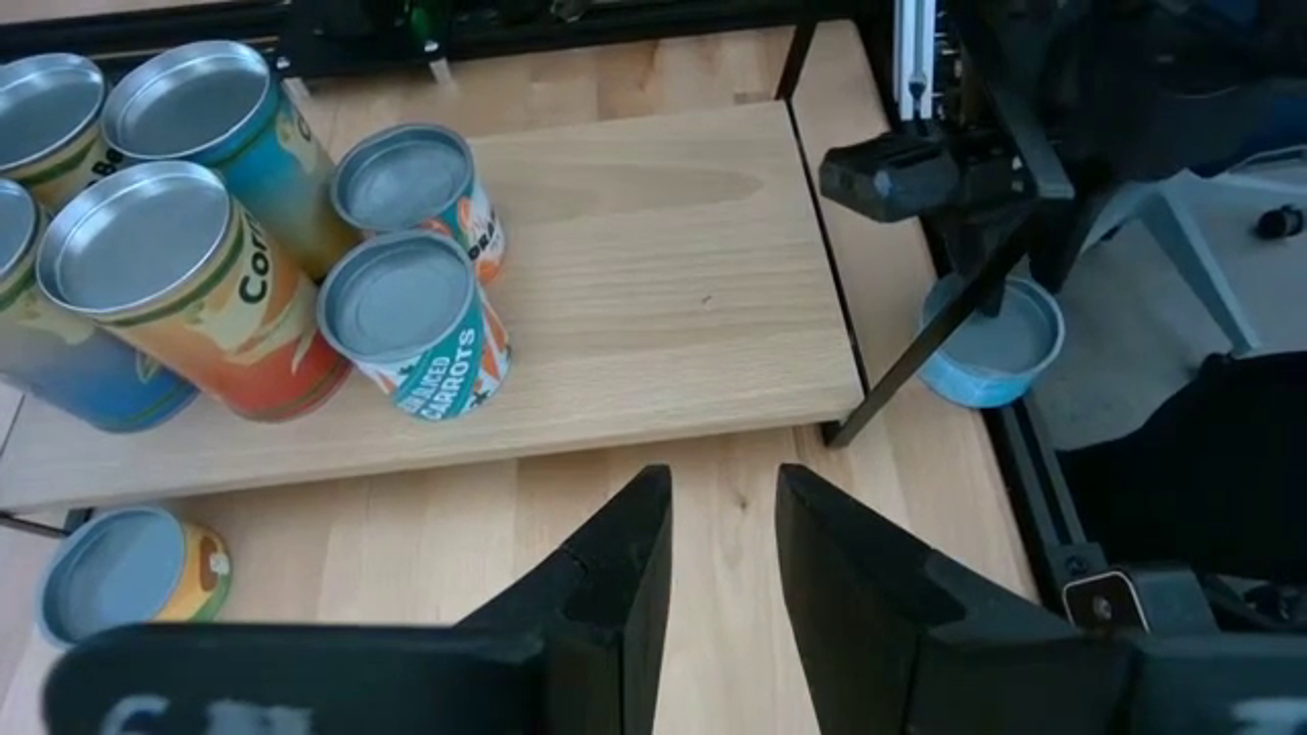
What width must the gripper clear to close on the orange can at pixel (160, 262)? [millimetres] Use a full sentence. For the orange can at pixel (160, 262), the width is 63 millimetres.
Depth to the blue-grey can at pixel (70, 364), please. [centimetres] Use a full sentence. From where the picture was taken, the blue-grey can at pixel (70, 364) is about 26.3 centimetres away.
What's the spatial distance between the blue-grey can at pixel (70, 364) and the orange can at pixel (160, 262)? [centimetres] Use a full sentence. The 3D distance between the blue-grey can at pixel (70, 364) and the orange can at pixel (160, 262) comes to 7.7 centimetres.
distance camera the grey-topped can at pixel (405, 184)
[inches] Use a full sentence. Along the camera's viewing axis, the grey-topped can at pixel (405, 184) is 11.9 inches out.
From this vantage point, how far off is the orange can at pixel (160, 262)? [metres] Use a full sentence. The estimated depth of the orange can at pixel (160, 262) from the camera is 0.232 metres.
